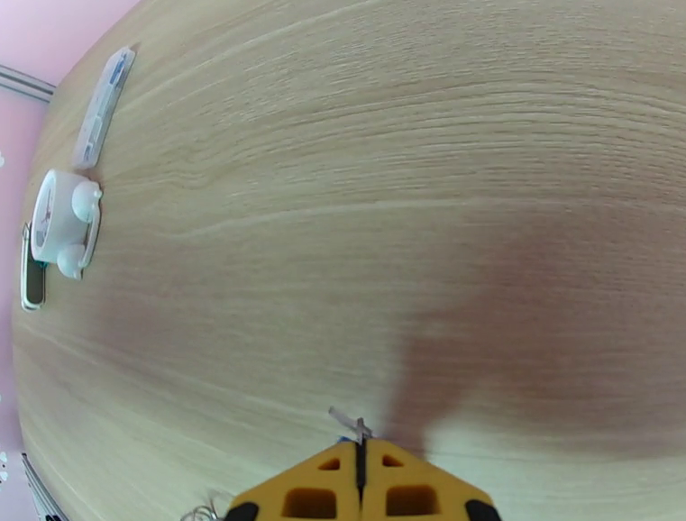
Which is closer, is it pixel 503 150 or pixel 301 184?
pixel 503 150

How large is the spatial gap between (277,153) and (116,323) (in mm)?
169

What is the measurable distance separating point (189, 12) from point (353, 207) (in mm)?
264

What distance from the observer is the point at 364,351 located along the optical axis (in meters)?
0.14

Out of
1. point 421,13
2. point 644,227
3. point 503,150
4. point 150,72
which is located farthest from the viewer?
point 150,72

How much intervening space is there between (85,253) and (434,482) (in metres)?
0.32

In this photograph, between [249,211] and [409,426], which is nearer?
[409,426]

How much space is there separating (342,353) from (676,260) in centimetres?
13.4

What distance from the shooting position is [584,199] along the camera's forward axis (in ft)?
0.36

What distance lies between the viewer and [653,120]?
97 millimetres

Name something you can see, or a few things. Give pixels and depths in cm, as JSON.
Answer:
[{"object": "flat pale strip", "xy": [101, 112], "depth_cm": 27.9}]

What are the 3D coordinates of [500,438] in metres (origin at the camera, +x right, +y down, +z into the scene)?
(0.055, 0.062, 0.113)

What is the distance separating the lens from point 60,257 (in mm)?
258

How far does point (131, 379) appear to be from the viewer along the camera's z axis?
21.5 cm

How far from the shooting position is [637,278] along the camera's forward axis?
9.8cm

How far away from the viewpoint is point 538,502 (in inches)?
4.00

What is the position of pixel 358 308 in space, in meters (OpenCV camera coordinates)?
(0.006, 0.018, 0.145)

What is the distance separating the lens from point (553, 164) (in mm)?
117
